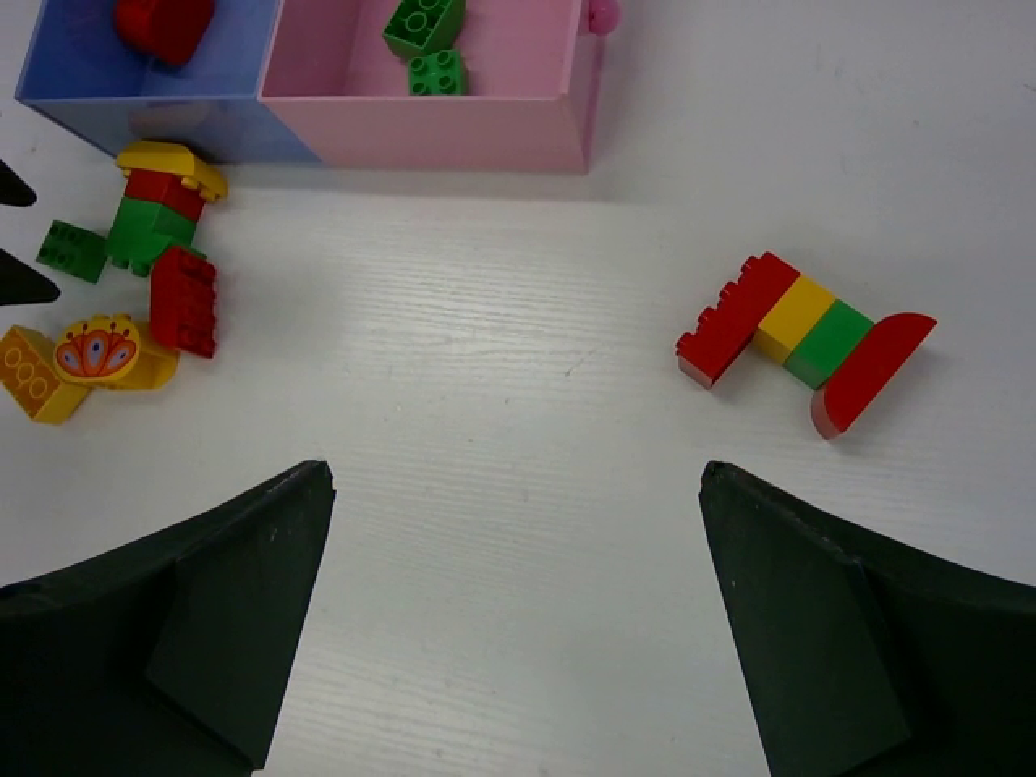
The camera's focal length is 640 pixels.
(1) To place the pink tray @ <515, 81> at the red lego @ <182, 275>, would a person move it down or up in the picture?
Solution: down
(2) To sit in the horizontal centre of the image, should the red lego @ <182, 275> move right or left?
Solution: right
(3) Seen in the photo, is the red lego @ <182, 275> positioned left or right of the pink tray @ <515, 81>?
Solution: left
